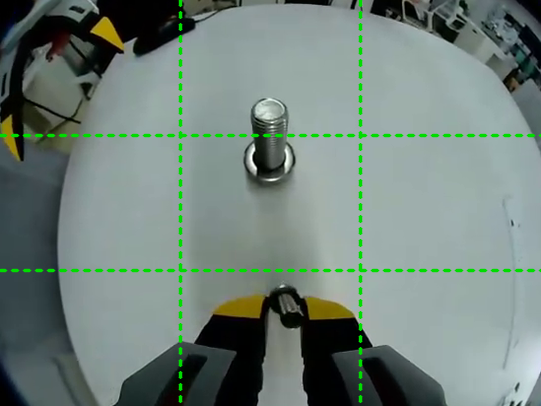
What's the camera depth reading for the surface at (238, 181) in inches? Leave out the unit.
6.2
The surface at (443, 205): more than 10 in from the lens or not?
no
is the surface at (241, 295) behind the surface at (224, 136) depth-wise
no
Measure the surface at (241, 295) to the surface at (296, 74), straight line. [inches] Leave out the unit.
8.4
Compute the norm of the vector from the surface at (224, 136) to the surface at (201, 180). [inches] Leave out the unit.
1.7
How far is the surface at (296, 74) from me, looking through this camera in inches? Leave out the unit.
7.6
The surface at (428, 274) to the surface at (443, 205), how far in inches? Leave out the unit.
2.7
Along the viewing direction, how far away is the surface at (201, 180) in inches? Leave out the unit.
6.2
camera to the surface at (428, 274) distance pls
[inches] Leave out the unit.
5.2
